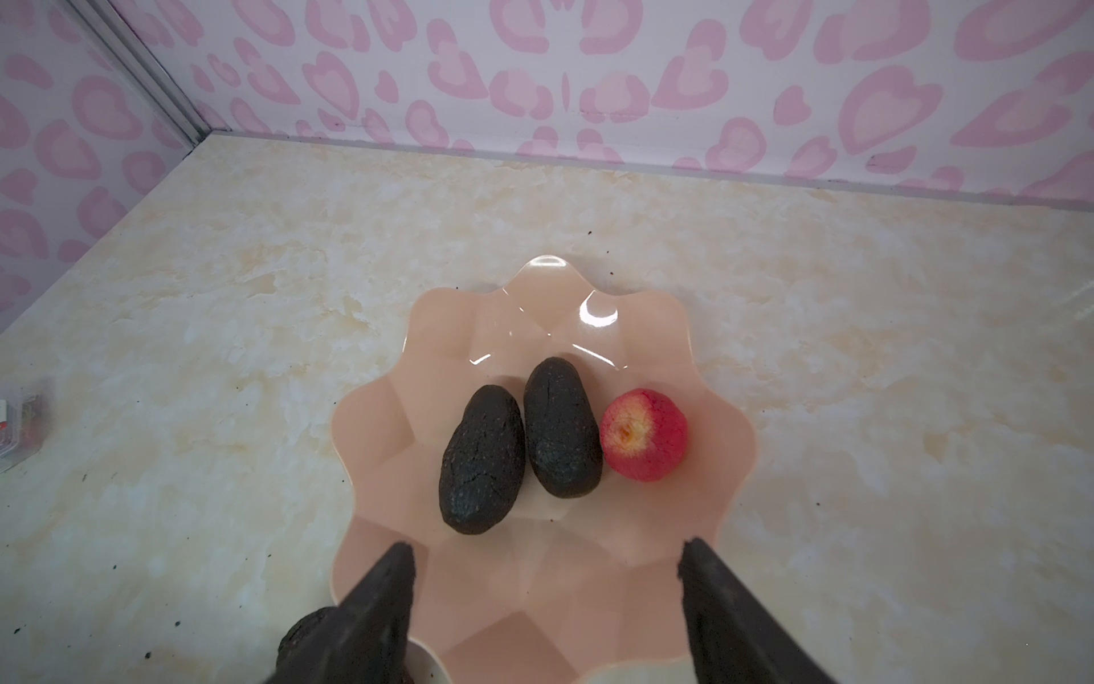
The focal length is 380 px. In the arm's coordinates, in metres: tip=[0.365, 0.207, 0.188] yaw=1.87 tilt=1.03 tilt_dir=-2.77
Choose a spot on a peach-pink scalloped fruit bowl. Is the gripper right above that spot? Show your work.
Peach-pink scalloped fruit bowl: at (548, 599)
Spot straight below the gripper: (571, 583)
Error right in the image ~ -0.013 m
Error up in the image ~ -0.008 m
Image right, in the arm's axes = (cos(yaw), sin(yaw)) = (cos(1.87), sin(1.87)) = (-0.295, 0.956)
Image up, in the arm's axes = (-sin(yaw), cos(yaw)) = (-0.956, -0.295)
Move = error right * image right + error up * image up = -0.013 * (-0.295, 0.956) + (-0.008) * (-0.956, -0.295) = (0.011, -0.010) m
Goal = tip + move = (0.365, 0.207) + (0.011, -0.010) = (0.376, 0.197) m
Distance to move = sqrt(0.011**2 + (-0.010)**2) = 0.015 m
Lined up (within 0.02 m)? 0.015 < 0.02, so yes
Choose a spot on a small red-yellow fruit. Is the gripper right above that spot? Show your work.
Small red-yellow fruit: at (644, 423)
Spot straight below the gripper: (571, 583)
Error right in the image ~ 0.047 m
Error up in the image ~ 0.071 m
Image right, in the arm's axes = (cos(yaw), sin(yaw)) = (cos(1.87), sin(1.87)) = (-0.295, 0.956)
Image up, in the arm's axes = (-sin(yaw), cos(yaw)) = (-0.956, -0.295)
Move = error right * image right + error up * image up = 0.047 * (-0.295, 0.956) + 0.071 * (-0.956, -0.295) = (-0.082, 0.024) m
Goal = tip + move = (0.365, 0.207) + (-0.082, 0.024) = (0.283, 0.231) m
Distance to move = sqrt((-0.082)**2 + 0.024**2) = 0.085 m
Lined up (within 0.02 m)? 0.085 >= 0.02, so no
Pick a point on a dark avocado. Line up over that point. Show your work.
Dark avocado: at (484, 454)
Spot straight below the gripper: (571, 583)
Error right in the image ~ -0.049 m
Error up in the image ~ 0.063 m
Image right, in the arm's axes = (cos(yaw), sin(yaw)) = (cos(1.87), sin(1.87)) = (-0.295, 0.956)
Image up, in the arm's axes = (-sin(yaw), cos(yaw)) = (-0.956, -0.295)
Move = error right * image right + error up * image up = -0.049 * (-0.295, 0.956) + 0.063 * (-0.956, -0.295) = (-0.046, -0.065) m
Goal = tip + move = (0.365, 0.207) + (-0.046, -0.065) = (0.319, 0.142) m
Distance to move = sqrt((-0.046)**2 + (-0.065)**2) = 0.080 m
Lined up to begin with (within 0.02 m)? 0.080 >= 0.02, so no
